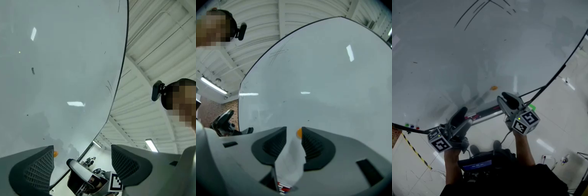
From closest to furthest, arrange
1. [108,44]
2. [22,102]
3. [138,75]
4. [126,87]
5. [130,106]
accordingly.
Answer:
[22,102] < [108,44] < [138,75] < [126,87] < [130,106]

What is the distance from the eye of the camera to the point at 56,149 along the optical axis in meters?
0.186

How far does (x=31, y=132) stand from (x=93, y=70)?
0.203 meters

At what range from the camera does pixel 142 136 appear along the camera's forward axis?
2.377 m

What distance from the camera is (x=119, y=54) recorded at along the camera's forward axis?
1.117ft

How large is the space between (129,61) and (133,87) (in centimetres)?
63.4

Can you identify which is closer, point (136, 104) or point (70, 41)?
point (70, 41)

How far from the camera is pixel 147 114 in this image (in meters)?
1.860

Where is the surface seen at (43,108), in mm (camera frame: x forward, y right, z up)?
(108, -93, -17)

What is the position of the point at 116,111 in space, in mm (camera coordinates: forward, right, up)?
(2488, 620, -438)

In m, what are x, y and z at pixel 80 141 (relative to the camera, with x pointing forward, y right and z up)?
(0.366, -0.092, -0.241)

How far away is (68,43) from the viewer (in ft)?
0.346

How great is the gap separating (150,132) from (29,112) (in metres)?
2.878

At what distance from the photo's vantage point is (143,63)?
4.350 feet

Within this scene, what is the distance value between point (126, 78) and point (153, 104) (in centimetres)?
88.5

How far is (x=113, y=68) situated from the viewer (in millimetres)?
347

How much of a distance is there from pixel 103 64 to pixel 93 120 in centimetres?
27.6

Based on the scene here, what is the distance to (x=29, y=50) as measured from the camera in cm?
6.0

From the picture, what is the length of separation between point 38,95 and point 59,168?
46.1 cm

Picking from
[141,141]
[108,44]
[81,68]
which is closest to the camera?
[81,68]

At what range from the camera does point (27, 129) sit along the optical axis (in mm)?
84

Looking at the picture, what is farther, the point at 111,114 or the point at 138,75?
the point at 111,114

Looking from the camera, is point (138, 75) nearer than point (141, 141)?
Yes
